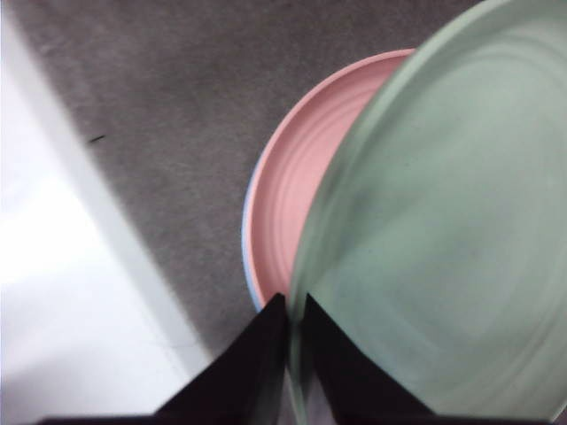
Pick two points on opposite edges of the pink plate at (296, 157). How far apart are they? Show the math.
True size ≈ 13.7 cm
Opposite edges: (246, 278), (357, 62)
Apparent size = √((357 − 246)² + (278 − 62)²) = 243 px
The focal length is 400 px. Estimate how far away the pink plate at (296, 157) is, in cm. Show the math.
Depth = focal length × true size ÷ apparent size = 400 × 13.7 ÷ 243 = 22.6 cm
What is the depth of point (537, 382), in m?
0.19
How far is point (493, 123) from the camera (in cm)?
13.9
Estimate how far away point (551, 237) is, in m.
0.17
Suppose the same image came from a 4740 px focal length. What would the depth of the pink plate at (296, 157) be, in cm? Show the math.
Depth = focal length × true size ÷ apparent size = 4740 × 13.7 ÷ 243 = 267.2 cm
